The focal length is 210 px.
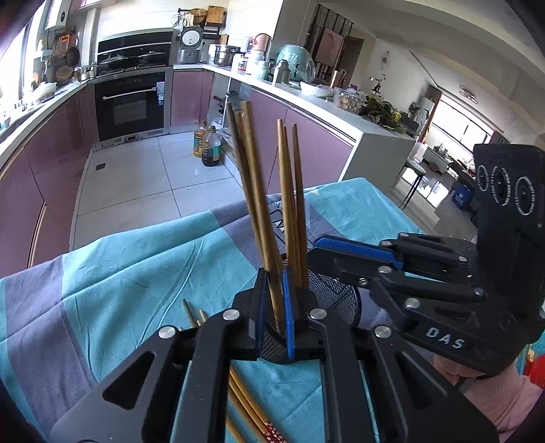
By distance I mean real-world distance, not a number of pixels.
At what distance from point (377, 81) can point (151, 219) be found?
4847 millimetres

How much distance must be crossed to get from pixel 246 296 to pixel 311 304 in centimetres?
3.0

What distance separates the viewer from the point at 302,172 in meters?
0.92

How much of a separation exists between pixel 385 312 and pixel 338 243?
20.8 centimetres

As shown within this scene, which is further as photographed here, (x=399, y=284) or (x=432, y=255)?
(x=432, y=255)

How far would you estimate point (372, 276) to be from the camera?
0.316ft

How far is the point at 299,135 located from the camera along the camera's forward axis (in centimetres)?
87.0

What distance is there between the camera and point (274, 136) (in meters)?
1.03

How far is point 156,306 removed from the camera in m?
0.19

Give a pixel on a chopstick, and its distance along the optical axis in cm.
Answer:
[257,189], 13.0 cm

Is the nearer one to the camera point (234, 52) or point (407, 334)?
point (407, 334)

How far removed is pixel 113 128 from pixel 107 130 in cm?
7.2

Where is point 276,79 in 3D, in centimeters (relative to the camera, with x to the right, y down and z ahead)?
(0.7, -84.6, 105.8)

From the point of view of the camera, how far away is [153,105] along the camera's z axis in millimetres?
1561

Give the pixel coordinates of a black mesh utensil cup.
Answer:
[336,300]

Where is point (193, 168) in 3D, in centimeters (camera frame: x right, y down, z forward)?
(-65.5, -41.6, 156.7)

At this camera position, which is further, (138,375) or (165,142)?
(165,142)

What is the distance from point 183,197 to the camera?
1317mm

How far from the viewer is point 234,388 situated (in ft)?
0.50
